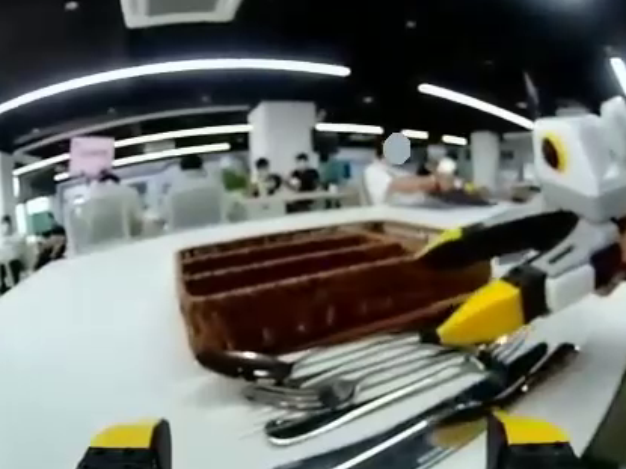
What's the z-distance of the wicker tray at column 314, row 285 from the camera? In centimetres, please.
24.0 cm
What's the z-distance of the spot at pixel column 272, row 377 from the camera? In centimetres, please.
17.9 cm
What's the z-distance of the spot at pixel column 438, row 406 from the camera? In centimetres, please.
14.5 cm
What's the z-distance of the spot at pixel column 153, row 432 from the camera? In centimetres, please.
8.1 cm
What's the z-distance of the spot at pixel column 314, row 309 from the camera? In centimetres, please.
24.1 cm
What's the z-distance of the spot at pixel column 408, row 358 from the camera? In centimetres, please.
20.1 cm
